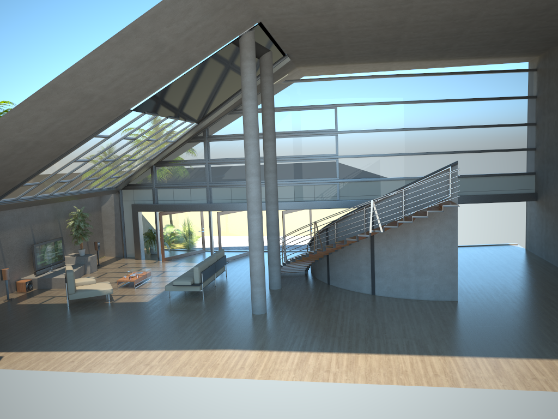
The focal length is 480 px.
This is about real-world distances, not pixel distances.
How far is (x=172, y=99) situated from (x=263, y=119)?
2.63 m

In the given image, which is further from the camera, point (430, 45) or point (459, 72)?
point (459, 72)

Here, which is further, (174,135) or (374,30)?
(174,135)

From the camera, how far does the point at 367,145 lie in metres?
17.7

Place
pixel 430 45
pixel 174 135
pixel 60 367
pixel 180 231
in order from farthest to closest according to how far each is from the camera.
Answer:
pixel 180 231 > pixel 174 135 > pixel 430 45 > pixel 60 367

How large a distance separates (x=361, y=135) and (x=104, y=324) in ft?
35.5

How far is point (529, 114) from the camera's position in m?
17.6

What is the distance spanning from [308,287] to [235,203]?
17.1 feet

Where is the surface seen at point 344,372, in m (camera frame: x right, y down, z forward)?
(1.18, 2.93, 8.72)

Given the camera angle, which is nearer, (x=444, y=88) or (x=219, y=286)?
(x=219, y=286)

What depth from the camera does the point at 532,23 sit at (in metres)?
12.6

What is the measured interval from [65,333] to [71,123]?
489 centimetres

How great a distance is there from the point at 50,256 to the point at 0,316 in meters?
3.89

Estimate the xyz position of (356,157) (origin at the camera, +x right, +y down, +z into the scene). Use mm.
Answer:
(2820, -1903, 17675)

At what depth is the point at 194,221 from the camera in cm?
2041

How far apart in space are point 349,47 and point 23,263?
1248cm

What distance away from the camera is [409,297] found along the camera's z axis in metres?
12.9

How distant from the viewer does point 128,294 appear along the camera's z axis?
1456 cm

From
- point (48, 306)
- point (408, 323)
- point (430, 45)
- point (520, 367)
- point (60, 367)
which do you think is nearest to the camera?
point (520, 367)

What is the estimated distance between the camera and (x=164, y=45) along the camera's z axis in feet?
32.1

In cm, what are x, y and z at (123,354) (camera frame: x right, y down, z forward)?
(-318, 298, 992)

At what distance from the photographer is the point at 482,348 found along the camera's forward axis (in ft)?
31.3

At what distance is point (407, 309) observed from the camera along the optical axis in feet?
39.8
